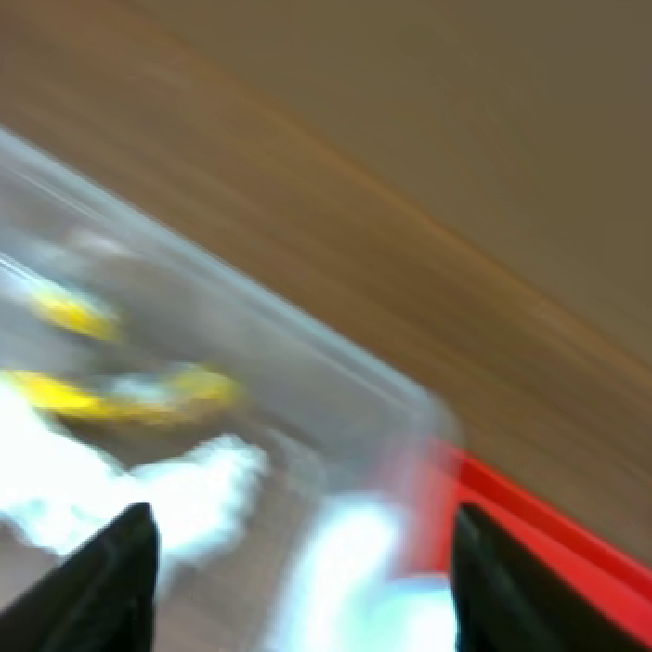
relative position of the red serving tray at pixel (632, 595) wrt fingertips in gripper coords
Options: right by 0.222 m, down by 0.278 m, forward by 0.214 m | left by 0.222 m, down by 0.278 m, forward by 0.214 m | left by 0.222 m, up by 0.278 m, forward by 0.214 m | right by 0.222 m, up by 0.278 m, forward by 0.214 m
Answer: right by 0.222 m, down by 0.278 m, forward by 0.214 m
